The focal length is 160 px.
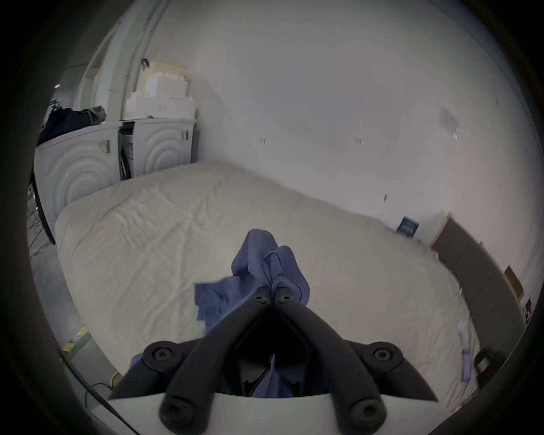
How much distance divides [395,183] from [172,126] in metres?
1.621

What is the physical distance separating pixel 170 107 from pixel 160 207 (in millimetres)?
852

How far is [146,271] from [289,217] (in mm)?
583

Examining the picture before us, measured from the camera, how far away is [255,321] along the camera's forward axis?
7.0cm

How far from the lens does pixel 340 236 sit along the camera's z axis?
2.225 ft

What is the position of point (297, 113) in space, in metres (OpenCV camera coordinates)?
(0.168, -0.710, 0.933)

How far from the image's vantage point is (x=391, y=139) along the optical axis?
0.788 m

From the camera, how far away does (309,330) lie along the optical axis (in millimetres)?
60

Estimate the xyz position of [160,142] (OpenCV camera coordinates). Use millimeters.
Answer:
(-763, -514, 841)

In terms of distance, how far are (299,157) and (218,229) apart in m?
0.800

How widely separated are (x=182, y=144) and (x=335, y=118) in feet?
3.722

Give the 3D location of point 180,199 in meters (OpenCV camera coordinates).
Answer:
(-0.390, -0.078, 0.607)

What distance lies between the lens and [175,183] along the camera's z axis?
718 mm

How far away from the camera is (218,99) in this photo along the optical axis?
104.3 cm

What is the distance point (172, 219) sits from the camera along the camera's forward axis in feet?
1.611

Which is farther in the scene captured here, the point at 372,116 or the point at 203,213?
the point at 372,116

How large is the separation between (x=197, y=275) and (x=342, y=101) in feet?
3.904

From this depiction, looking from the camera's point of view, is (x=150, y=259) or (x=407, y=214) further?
(x=407, y=214)

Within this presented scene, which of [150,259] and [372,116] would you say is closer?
[150,259]

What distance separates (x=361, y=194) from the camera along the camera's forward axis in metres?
1.013

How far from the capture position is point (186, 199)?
625 mm

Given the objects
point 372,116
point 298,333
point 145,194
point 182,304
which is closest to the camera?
point 298,333

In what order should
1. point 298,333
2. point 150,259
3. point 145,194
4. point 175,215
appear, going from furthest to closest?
point 145,194 → point 175,215 → point 150,259 → point 298,333
